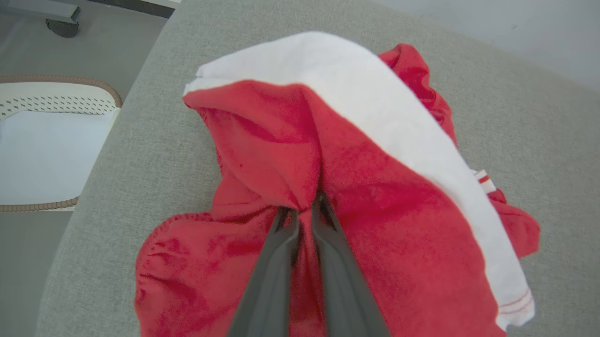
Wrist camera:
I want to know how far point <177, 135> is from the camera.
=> Around 17.6 centimetres
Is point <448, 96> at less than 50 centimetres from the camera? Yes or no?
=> Yes
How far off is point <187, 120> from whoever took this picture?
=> Around 18.0 centimetres
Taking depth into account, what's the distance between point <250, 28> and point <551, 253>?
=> Around 32.6 centimetres
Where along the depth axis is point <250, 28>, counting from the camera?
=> Around 22.6 centimetres
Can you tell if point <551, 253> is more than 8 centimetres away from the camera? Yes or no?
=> Yes
